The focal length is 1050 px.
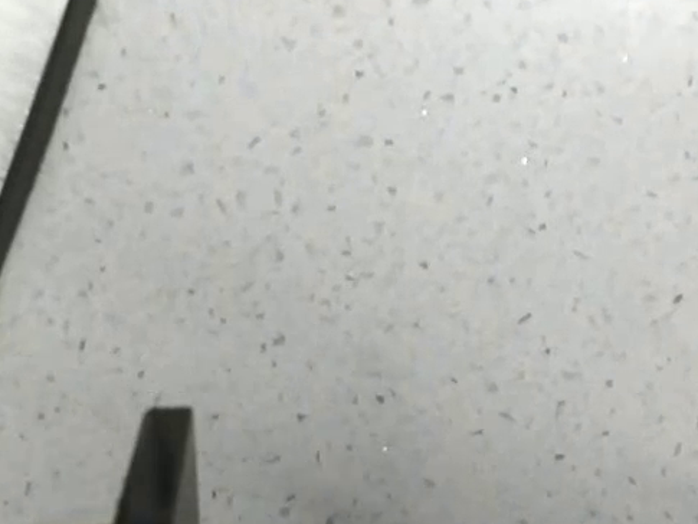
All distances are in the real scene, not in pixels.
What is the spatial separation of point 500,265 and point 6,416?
136mm

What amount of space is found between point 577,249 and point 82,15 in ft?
0.456

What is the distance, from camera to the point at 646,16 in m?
0.272

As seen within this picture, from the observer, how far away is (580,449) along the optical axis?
0.285m

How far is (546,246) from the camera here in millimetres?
277

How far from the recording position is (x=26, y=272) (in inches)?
10.53

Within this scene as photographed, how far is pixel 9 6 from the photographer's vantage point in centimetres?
25.7

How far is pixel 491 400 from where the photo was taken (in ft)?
0.922

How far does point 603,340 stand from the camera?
0.282m

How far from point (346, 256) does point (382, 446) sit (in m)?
0.052

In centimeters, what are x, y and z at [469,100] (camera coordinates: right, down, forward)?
(3.0, -4.1, 27.1)

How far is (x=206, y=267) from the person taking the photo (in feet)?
0.889

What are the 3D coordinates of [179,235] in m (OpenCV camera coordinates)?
(-0.044, -0.007, 0.269)

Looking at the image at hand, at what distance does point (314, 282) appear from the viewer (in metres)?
0.274

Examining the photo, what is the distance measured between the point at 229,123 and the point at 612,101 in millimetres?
97

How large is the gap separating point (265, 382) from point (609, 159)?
0.347ft

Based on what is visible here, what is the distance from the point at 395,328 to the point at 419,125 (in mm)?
53

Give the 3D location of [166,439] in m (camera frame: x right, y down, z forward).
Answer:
(-0.025, 0.025, 0.143)
